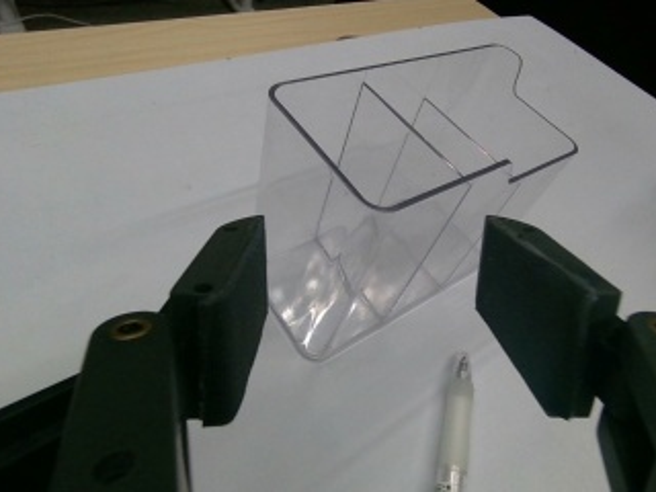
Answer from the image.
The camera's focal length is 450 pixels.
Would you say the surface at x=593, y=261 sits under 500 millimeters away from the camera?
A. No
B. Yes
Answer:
B. Yes
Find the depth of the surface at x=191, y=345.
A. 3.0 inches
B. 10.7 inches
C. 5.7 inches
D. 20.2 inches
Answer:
A. 3.0 inches
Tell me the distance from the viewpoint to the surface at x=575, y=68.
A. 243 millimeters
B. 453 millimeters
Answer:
B. 453 millimeters
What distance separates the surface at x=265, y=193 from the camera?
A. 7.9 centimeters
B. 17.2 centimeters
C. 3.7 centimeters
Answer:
B. 17.2 centimeters
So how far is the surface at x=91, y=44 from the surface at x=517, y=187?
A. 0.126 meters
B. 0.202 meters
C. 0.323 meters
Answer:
C. 0.323 meters
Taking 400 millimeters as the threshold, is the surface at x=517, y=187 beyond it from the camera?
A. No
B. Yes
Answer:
A. No
